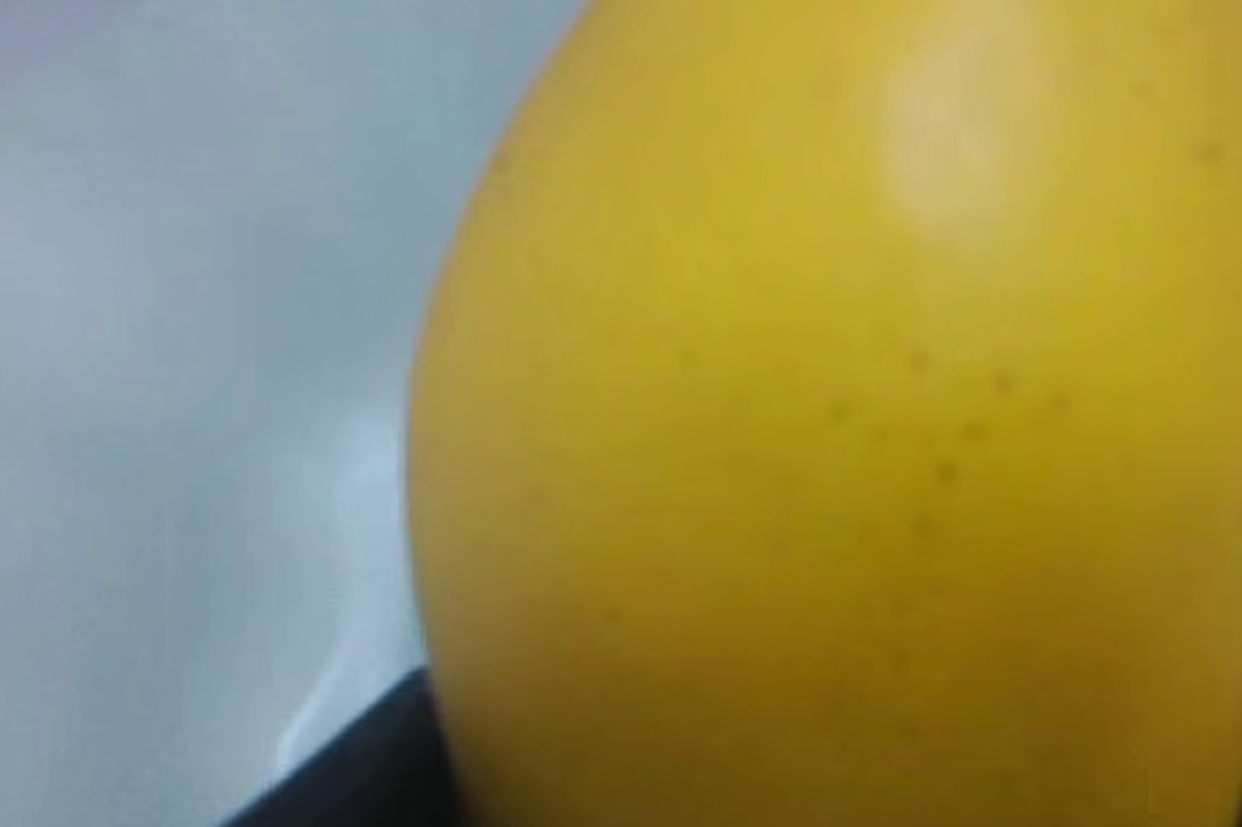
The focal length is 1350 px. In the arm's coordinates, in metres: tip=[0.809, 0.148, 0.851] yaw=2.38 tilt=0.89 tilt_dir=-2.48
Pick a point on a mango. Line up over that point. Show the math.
Mango: at (861, 454)
Where the gripper would land: (833, 757)
Gap right in the picture: about -0.009 m (measured parallel to the ground, though from here the point appears right of the landing spot)
Gap up in the picture: about 0.002 m
Picture right, in the arm's axes = (cos(yaw), sin(yaw)) = (cos(2.38), sin(2.38)) = (-0.724, 0.690)
Picture up, in the arm's axes = (-sin(yaw), cos(yaw)) = (-0.690, -0.724)
Move = gap right * picture right + gap up * picture up = -0.009 * (-0.724, 0.690) + 0.002 * (-0.690, -0.724) = (0.005, -0.008) m
New position = tip + move = (0.809, 0.148) + (0.005, -0.008) = (0.814, 0.140) m
Distance to move = sqrt(0.005^2 + (-0.008)^2) = 0.009 m
Lined up before the move (within 0.02 m)? 0.009 < 0.02, so yes
